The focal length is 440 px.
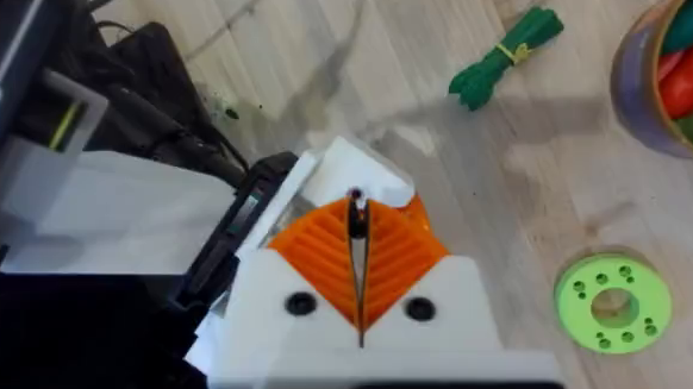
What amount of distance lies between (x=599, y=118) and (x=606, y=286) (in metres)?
0.14

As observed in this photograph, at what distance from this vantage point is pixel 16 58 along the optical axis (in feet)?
0.41

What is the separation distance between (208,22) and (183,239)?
27.8cm

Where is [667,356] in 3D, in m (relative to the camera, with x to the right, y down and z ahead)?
(0.288, 0.146, 0.389)

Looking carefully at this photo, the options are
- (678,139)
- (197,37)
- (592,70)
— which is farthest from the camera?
(197,37)

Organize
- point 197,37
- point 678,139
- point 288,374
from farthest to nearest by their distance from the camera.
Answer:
1. point 197,37
2. point 678,139
3. point 288,374

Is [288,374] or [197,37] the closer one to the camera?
[288,374]

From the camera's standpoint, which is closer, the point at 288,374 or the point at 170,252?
the point at 288,374

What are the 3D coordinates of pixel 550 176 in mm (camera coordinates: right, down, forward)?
(180, -16, 382)

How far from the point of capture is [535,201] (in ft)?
1.28

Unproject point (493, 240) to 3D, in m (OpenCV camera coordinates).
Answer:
(0.136, 0.043, 0.403)

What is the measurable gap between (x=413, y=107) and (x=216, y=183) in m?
0.22

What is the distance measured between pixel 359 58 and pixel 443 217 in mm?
167

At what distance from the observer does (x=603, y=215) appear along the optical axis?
379 mm

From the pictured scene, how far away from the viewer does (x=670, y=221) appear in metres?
0.37

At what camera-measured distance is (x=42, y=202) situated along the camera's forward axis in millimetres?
167

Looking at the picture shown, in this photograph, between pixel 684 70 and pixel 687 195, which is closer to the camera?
pixel 684 70

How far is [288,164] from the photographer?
0.847 feet

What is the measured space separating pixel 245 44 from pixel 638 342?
1.460 ft

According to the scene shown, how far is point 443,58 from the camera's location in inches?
15.14

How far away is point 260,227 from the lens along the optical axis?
23.4 cm

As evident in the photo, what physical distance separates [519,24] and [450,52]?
59 mm

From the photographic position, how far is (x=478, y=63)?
0.37m
